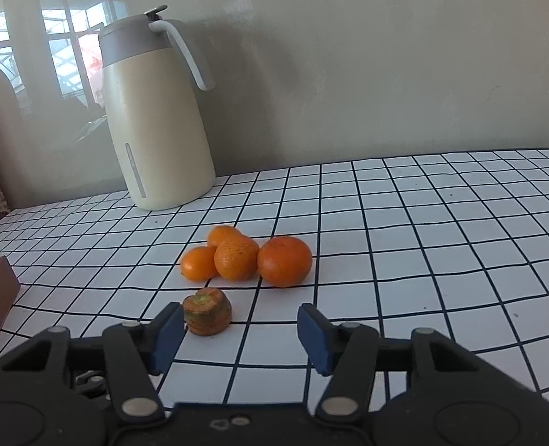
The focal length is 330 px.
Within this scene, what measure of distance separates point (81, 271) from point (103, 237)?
0.252 ft

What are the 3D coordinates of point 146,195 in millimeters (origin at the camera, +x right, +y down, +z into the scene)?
(-173, -38, 438)

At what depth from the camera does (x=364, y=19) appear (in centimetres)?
41.9

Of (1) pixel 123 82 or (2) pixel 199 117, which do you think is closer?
(1) pixel 123 82

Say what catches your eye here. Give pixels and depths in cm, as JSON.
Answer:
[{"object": "glossy beige wall", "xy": [386, 34], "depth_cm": 42.5}, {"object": "black grid", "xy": [431, 239], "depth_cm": 28.5}]

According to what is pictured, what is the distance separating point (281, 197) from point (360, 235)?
0.450ft

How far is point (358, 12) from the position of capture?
0.416m

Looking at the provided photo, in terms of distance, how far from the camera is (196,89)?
0.500 meters

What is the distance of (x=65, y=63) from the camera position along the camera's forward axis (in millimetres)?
502

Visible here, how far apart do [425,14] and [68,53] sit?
0.615 m

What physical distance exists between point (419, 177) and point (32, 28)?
2.449 feet

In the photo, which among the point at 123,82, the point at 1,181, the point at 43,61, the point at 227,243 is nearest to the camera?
the point at 227,243

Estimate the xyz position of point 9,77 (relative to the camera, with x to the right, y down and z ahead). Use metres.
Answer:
(-0.568, -0.327, 0.520)

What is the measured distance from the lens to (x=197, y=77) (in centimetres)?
37.9

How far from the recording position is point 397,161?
1.508 ft

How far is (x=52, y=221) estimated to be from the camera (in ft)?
1.655

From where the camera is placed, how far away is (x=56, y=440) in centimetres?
3.8

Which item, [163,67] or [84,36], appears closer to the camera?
[163,67]
